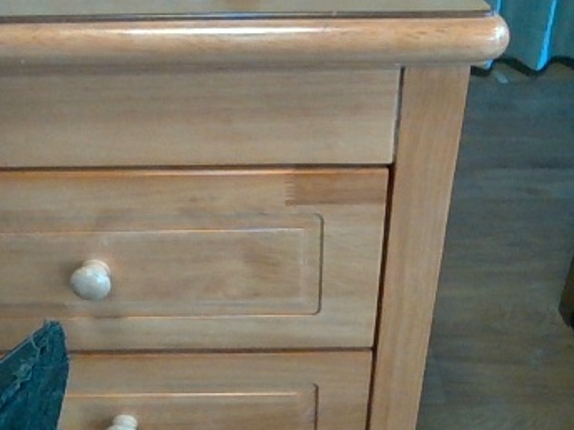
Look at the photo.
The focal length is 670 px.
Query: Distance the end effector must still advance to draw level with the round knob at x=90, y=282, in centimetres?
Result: 25.6 cm.
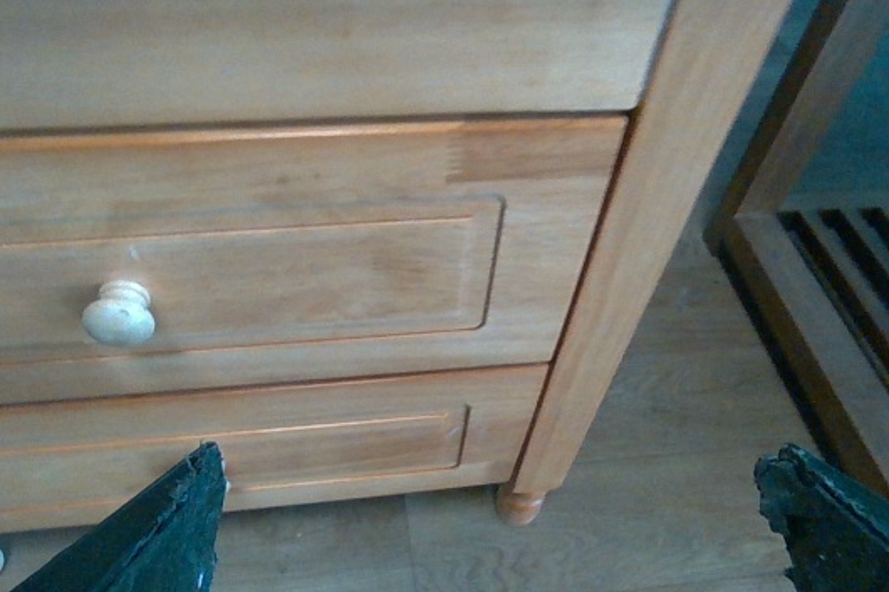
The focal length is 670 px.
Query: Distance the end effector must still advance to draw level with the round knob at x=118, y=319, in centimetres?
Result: 13.5 cm.
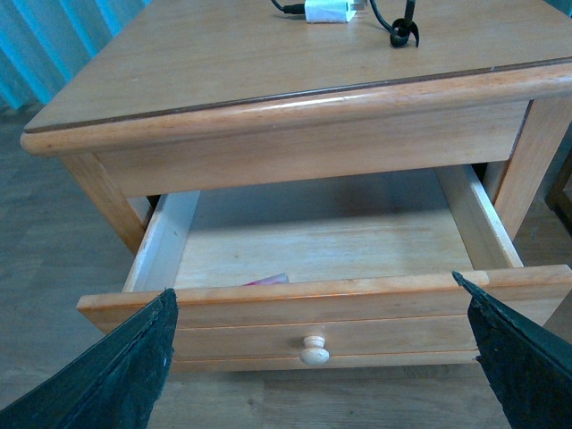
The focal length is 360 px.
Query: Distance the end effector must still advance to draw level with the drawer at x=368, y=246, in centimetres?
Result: 27.1 cm.
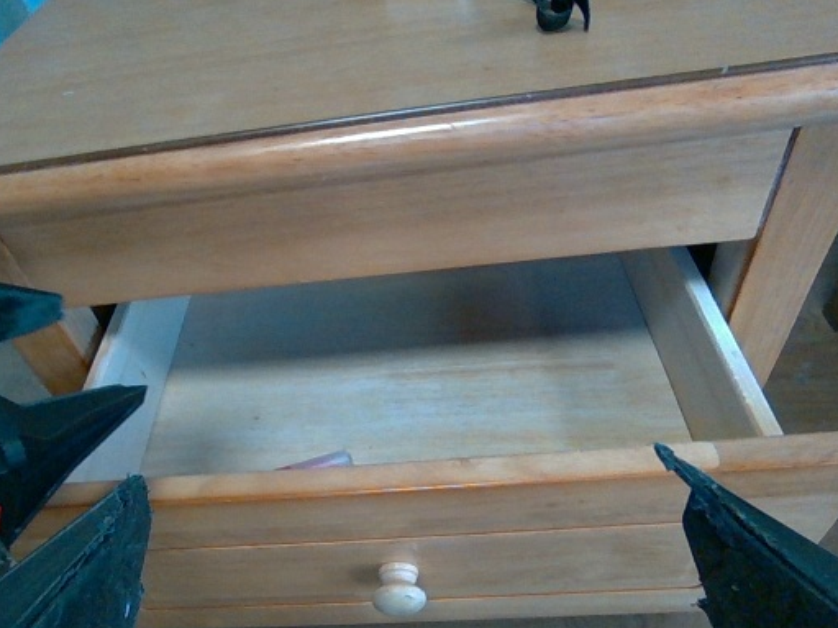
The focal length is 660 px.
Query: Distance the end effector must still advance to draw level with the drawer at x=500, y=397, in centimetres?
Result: 27.1 cm.
